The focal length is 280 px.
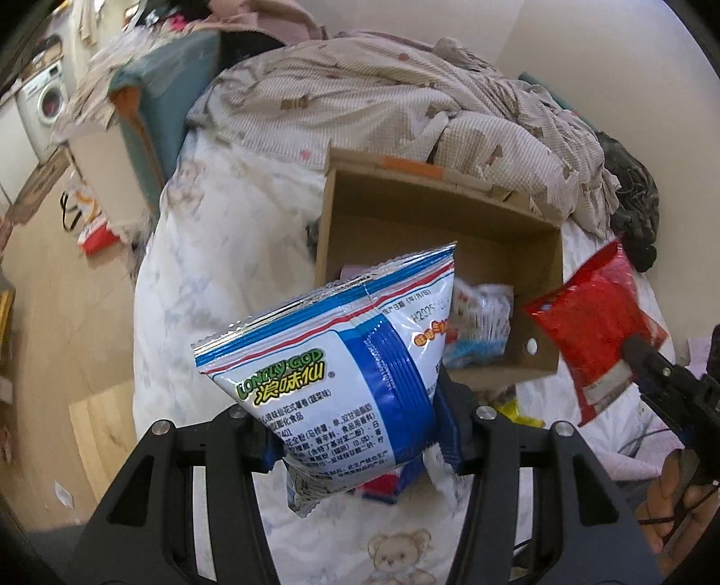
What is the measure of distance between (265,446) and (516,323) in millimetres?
373

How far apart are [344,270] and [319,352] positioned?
22.8cm

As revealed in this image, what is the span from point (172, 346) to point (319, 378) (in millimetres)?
279

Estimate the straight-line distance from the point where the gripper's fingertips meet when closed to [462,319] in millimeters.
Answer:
208

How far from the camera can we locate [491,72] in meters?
0.883

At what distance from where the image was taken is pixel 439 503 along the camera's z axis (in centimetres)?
23.7

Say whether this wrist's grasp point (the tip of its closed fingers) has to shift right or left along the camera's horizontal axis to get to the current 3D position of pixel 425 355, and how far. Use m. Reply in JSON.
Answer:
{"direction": "right", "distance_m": 0.021}

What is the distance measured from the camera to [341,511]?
0.218 metres

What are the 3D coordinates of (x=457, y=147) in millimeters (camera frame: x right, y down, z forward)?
(181, -265, 452)

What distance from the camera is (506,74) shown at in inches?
45.13

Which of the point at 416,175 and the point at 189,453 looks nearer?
the point at 189,453

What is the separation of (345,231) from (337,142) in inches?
10.60

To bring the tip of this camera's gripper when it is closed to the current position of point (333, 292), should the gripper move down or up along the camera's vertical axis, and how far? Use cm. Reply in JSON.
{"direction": "up", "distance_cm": 3.3}

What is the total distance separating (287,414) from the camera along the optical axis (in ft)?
0.252

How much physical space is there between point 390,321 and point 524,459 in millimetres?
66

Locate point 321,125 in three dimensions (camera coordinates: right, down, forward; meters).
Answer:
(-0.082, -0.332, 0.493)

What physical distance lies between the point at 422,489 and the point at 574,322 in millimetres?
240

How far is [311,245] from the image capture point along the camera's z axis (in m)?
0.373

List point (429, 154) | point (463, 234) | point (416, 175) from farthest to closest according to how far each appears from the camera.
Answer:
point (429, 154) > point (416, 175) > point (463, 234)

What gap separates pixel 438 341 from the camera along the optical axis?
94 mm

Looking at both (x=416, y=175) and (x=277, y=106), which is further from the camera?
(x=277, y=106)

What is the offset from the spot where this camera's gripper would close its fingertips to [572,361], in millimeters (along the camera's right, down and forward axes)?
(136, 12, 6)

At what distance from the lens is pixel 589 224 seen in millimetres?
554

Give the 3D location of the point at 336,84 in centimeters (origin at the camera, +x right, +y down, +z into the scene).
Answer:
(-5.5, -44.6, 48.5)

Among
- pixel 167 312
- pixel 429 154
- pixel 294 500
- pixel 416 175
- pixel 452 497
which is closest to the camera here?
pixel 294 500

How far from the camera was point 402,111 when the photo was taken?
44.9 cm

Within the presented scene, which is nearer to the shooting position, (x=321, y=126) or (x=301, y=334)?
(x=301, y=334)
